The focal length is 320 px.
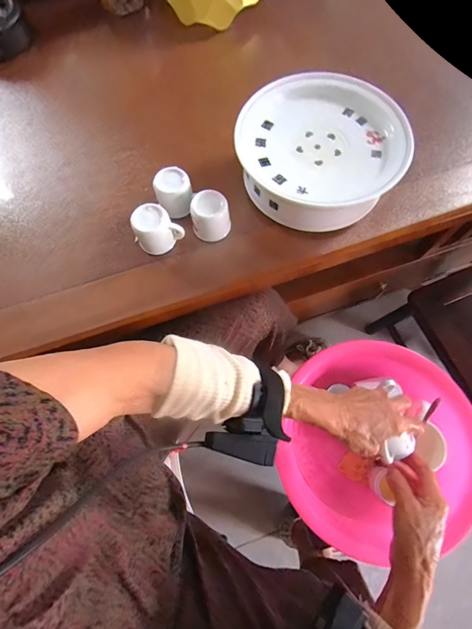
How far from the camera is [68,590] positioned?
217 millimetres

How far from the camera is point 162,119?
1.833 ft

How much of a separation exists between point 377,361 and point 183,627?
0.459 metres

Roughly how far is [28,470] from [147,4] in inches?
34.92

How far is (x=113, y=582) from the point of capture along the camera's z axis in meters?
0.310

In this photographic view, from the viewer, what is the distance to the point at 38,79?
0.617 m

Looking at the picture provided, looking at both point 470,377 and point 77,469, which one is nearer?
point 77,469

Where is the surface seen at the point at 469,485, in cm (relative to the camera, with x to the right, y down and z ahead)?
(34.4, 25.2, 47.2)

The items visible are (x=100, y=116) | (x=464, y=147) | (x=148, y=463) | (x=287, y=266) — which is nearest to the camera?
(x=148, y=463)

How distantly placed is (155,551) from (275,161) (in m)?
0.498

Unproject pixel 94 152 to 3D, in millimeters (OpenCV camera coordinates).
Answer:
(-234, -268, 532)

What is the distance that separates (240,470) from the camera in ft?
2.661

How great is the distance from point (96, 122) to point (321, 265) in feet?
1.515

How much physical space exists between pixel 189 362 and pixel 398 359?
1.391 ft

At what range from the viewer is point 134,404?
0.263 m

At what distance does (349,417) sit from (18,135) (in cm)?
67.3

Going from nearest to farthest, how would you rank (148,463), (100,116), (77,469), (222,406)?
1. (222,406)
2. (77,469)
3. (148,463)
4. (100,116)

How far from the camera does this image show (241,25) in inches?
25.56

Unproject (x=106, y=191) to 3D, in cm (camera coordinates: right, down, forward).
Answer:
(-20.5, -19.3, 50.7)

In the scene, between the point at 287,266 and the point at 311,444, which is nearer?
the point at 287,266

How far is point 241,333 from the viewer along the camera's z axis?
1.540ft

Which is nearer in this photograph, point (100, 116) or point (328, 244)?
point (328, 244)

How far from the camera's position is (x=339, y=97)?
46.6 cm
